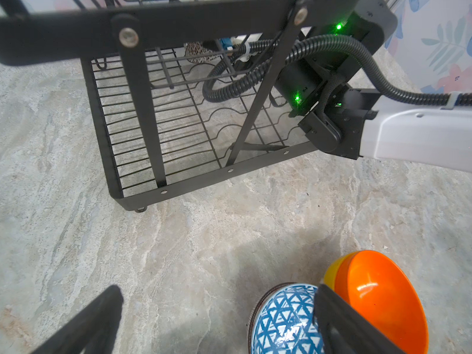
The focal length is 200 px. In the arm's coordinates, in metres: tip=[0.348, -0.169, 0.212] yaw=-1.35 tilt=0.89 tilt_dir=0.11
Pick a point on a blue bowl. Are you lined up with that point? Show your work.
Blue bowl: at (271, 328)
Going straight down, the gripper lands at: (195, 282)
Gap right in the image ≈ 0.077 m
Gap up in the image ≈ -0.040 m
Image right, in the arm's axes = (cos(yaw), sin(yaw)) = (cos(-1.35), sin(-1.35)) = (0.219, -0.976)
Image up, in the arm's axes = (-sin(yaw), cos(yaw)) = (0.976, 0.219)
Move = gap right · image right + gap up · image up = 0.077 · (0.219, -0.976) + (-0.040) · (0.976, 0.219) = (-0.022, -0.084) m
Target = tip + move = (0.348, -0.169) + (-0.022, -0.084) = (0.326, -0.253) m
Distance to move = √((-0.022)² + (-0.084)²) = 0.087 m
Lined up (within 0.02 m)? 0.087 ≥ 0.02, so no
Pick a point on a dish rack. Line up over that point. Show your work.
Dish rack: at (176, 143)
Going straight down, the gripper lands at: (195, 282)
Gap right in the image ≈ -0.042 m
Gap up in the image ≈ 0.204 m
Image right, in the arm's axes = (cos(yaw), sin(yaw)) = (cos(-1.35), sin(-1.35)) = (0.219, -0.976)
Image up, in the arm's axes = (-sin(yaw), cos(yaw)) = (0.976, 0.219)
Move = gap right · image right + gap up · image up = -0.042 · (0.219, -0.976) + 0.204 · (0.976, 0.219) = (0.190, 0.086) m
Target = tip + move = (0.348, -0.169) + (0.190, 0.086) = (0.538, -0.083) m
Distance to move = √(0.190² + 0.086²) = 0.209 m
Lined up before the move (within 0.02 m)? 0.209 ≥ 0.02, so no
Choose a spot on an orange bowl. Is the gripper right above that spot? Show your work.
Orange bowl: at (373, 285)
Going straight down, the gripper lands at: (195, 282)
Gap right in the image ≈ 0.236 m
Gap up in the image ≈ -0.005 m
Image right, in the arm's axes = (cos(yaw), sin(yaw)) = (cos(-1.35), sin(-1.35)) = (0.219, -0.976)
Image up, in the arm's axes = (-sin(yaw), cos(yaw)) = (0.976, 0.219)
Move = gap right · image right + gap up · image up = 0.236 · (0.219, -0.976) + (-0.005) · (0.976, 0.219) = (0.047, -0.231) m
Target = tip + move = (0.348, -0.169) + (0.047, -0.231) = (0.395, -0.400) m
Distance to move = √(0.047² + (-0.231)²) = 0.236 m
Lined up (within 0.02 m)? 0.236 ≥ 0.02, so no
